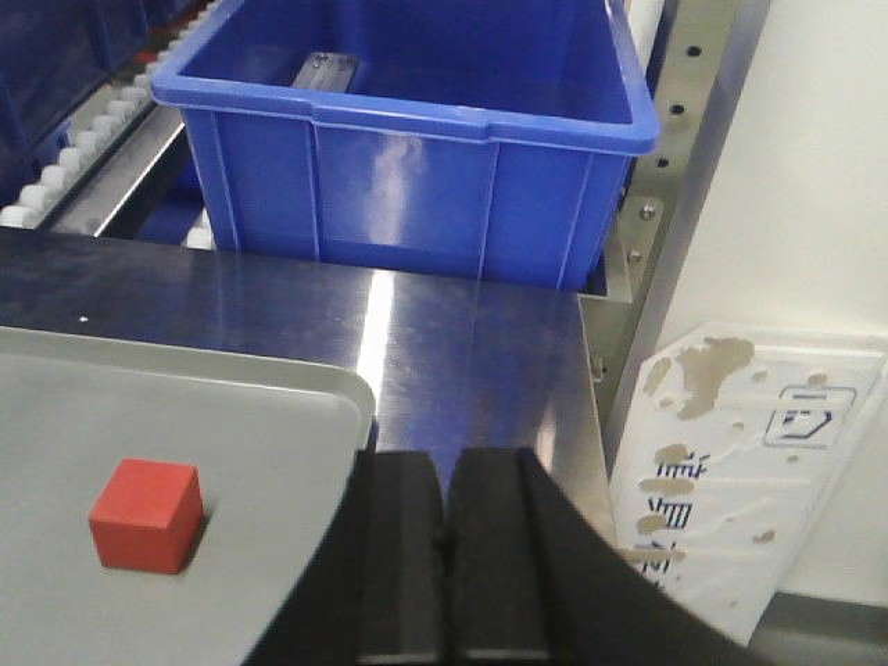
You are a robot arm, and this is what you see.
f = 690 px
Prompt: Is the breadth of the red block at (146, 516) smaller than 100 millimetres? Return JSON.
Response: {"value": true}

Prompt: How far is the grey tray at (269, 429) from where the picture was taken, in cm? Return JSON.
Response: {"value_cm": 39.9}

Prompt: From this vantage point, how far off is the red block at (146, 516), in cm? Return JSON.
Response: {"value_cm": 29.9}

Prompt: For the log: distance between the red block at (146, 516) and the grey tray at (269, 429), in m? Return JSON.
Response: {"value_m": 0.105}

